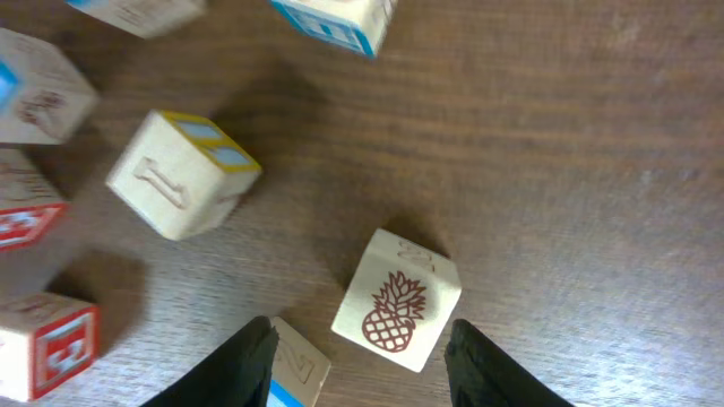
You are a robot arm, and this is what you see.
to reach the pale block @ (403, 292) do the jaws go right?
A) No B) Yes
B
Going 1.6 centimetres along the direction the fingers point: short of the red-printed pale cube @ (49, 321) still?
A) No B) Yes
B
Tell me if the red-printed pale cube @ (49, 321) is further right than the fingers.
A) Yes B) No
B
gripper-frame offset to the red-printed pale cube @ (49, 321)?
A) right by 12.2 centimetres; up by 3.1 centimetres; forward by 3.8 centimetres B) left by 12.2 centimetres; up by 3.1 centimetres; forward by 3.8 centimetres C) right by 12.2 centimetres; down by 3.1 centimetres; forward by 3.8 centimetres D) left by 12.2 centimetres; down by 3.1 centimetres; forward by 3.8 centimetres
D
